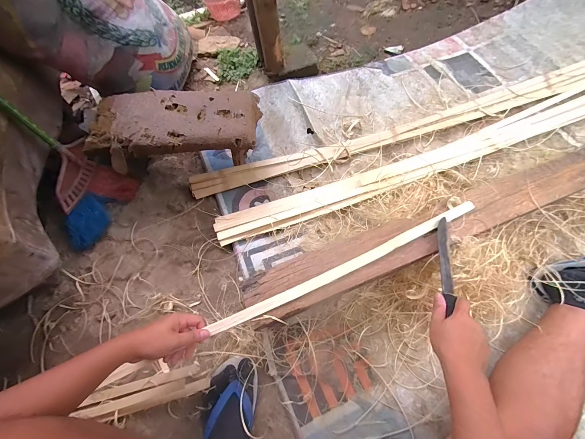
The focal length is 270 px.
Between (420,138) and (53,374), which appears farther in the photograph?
(420,138)

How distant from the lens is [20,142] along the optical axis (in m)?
0.663

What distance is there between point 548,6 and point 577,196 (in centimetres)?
84.9

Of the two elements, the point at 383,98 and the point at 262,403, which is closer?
the point at 262,403

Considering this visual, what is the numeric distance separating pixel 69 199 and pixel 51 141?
0.150 meters

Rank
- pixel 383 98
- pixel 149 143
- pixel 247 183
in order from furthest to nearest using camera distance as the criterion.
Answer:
1. pixel 383 98
2. pixel 247 183
3. pixel 149 143

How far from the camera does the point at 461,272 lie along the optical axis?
56.7 cm

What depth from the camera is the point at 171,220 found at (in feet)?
2.502

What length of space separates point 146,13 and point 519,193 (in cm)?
109.9

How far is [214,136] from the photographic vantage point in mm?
662

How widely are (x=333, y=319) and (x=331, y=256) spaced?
6.07 inches

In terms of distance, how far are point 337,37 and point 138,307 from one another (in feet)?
4.106

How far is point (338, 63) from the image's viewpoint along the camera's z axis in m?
1.050

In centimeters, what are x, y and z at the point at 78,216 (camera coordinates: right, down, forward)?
(-57.6, -0.8, 72.2)

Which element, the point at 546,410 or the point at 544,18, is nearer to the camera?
the point at 546,410

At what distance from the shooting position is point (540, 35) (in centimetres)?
97.4

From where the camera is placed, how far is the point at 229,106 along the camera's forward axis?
2.273ft

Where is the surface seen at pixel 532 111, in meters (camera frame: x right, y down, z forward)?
(0.783, -0.352, 0.854)

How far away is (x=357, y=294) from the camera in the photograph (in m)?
0.624

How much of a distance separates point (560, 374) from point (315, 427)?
472mm

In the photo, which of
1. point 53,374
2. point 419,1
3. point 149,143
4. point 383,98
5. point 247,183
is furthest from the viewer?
point 419,1

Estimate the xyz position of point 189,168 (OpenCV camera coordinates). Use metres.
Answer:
(-0.337, -0.169, 0.872)

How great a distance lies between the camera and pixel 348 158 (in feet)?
2.780
